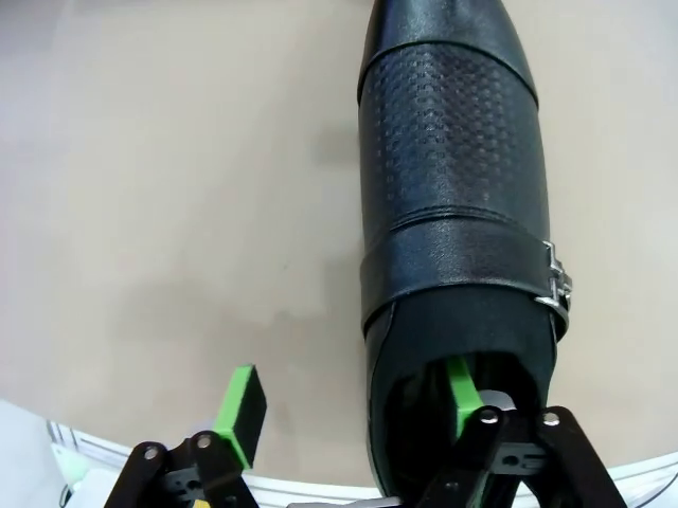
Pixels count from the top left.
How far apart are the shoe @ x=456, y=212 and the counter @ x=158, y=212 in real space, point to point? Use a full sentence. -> The straight-line distance between the shoe @ x=456, y=212 and the counter @ x=158, y=212 is 15.6 centimeters.
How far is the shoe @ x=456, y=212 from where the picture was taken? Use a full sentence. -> The shoe @ x=456, y=212 is at a depth of 11.8 centimeters.
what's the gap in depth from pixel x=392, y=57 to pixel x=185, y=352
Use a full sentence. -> Along the optical axis, pixel x=185, y=352 lies beyond pixel x=392, y=57 by 8.1 centimeters.
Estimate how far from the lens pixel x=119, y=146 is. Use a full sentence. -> The estimated depth of pixel x=119, y=146 from the camera is 18.7 centimeters.
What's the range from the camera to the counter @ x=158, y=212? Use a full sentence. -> The z-distance from the camera to the counter @ x=158, y=212 is 19.4 centimeters.
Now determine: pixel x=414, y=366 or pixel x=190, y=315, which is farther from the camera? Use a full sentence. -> Comparing how far pixel x=414, y=366 and pixel x=190, y=315 are from the camera, the farther is pixel x=190, y=315.
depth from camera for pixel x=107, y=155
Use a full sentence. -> The camera sees pixel x=107, y=155 at a depth of 18.8 centimeters.
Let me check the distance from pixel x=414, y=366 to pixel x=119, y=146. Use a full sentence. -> The actual distance between pixel x=414, y=366 and pixel x=119, y=146 is close to 19.2 centimeters.
